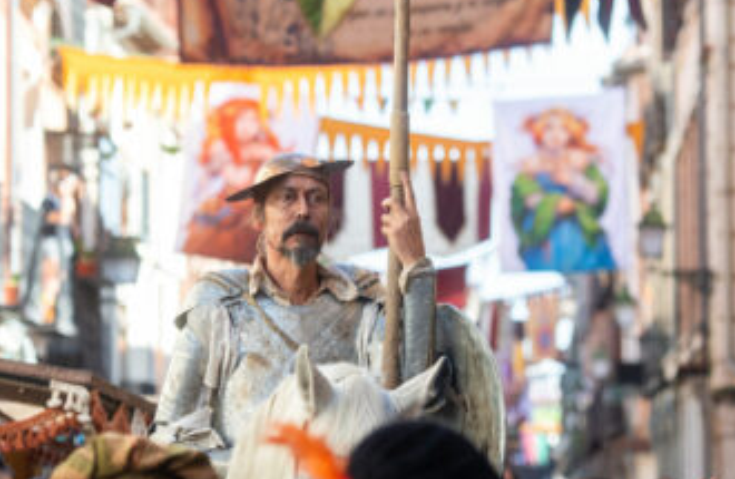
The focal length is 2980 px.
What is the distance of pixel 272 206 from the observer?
7914 mm

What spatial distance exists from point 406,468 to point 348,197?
107ft

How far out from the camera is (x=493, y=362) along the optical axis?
760cm

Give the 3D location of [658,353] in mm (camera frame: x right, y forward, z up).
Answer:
(4834, 49801, -1889)

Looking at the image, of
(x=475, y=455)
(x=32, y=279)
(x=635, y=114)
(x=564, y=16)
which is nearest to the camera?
(x=475, y=455)

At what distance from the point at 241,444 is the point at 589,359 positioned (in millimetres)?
62006

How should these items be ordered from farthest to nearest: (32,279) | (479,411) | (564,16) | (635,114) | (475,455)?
(635,114)
(32,279)
(564,16)
(479,411)
(475,455)

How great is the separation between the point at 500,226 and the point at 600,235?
50.8 inches

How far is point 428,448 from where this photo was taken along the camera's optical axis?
3973mm

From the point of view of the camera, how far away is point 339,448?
19.8 ft

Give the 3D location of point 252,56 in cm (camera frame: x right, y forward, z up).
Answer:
(-82, 2136, 131)

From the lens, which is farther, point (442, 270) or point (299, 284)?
point (442, 270)

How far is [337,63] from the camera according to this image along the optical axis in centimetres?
2120

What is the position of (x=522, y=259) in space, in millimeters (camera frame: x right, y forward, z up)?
(1612, 31141, -209)

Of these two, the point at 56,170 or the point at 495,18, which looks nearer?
the point at 495,18

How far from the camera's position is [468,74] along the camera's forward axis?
2149cm

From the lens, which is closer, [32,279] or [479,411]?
[479,411]

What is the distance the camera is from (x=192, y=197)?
29045 mm

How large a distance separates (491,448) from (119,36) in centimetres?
4506

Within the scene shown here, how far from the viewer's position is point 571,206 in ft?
102

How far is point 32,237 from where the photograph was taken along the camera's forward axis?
36.1 m

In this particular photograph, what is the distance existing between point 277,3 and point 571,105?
959 cm

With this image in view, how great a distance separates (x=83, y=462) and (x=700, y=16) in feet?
118
